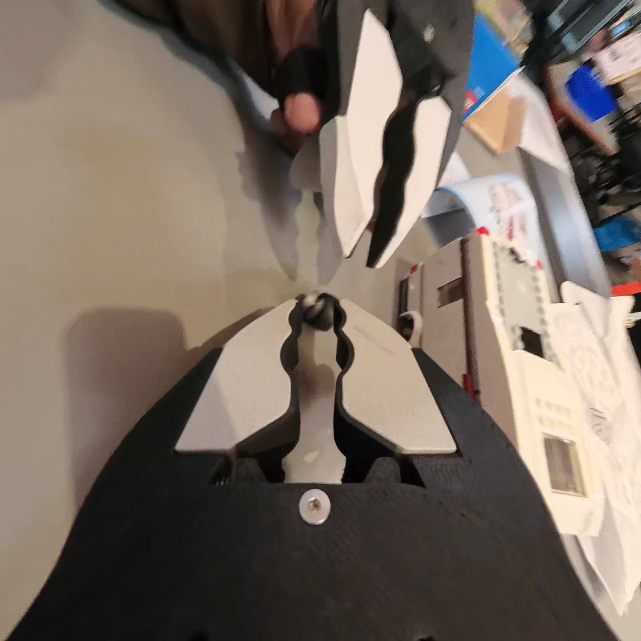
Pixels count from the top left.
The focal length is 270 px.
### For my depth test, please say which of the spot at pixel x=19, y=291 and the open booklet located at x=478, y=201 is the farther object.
open booklet located at x=478, y=201

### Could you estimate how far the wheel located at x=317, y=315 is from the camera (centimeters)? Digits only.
13.7

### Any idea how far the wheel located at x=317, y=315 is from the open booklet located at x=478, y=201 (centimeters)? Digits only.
20.4

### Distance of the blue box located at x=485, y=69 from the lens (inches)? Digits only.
13.0

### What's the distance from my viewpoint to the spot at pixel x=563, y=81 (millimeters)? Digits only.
1732

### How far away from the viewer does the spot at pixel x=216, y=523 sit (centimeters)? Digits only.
4.7

